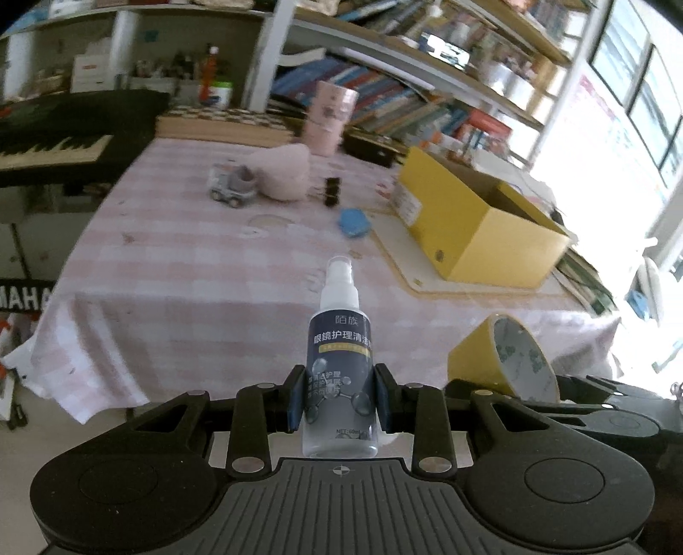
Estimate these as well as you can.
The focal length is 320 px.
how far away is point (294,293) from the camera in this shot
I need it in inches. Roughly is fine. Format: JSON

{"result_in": 12}

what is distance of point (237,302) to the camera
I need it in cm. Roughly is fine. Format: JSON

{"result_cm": 27}

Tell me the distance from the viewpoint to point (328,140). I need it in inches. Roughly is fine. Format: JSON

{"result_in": 25}

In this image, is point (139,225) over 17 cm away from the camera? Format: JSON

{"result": true}

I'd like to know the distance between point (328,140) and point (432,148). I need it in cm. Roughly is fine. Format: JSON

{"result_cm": 41}

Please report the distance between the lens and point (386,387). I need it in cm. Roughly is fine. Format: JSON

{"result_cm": 11}

